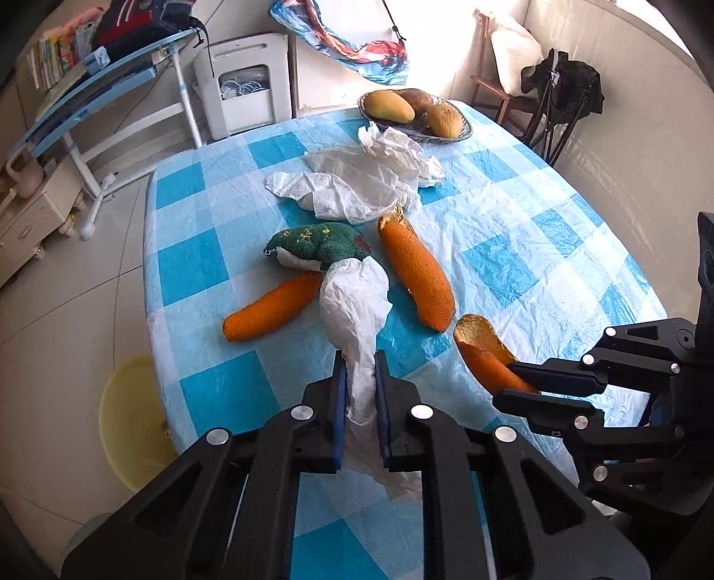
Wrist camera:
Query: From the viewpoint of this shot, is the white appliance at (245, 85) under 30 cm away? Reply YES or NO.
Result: NO
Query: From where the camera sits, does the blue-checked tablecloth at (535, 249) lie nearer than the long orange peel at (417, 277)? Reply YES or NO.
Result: NO
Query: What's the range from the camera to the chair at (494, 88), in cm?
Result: 91 cm
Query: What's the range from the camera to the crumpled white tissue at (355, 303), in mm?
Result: 118 mm
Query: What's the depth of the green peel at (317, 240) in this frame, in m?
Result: 0.16 m
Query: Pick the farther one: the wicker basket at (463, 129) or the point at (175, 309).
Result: the wicker basket at (463, 129)
